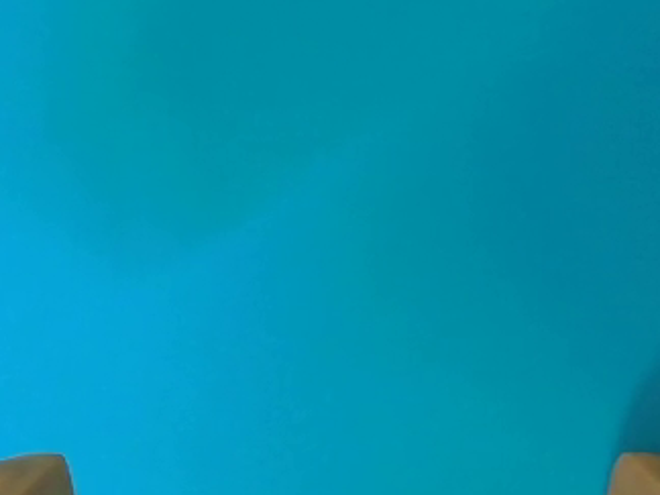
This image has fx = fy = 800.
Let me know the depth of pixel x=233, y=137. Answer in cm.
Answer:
about 10.5cm
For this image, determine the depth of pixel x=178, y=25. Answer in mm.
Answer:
about 104mm
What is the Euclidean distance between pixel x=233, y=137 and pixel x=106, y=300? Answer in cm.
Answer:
about 3.6cm
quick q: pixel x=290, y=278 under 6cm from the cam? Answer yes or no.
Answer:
no
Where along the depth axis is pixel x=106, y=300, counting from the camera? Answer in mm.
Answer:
about 123mm
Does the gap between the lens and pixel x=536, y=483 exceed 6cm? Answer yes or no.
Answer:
yes
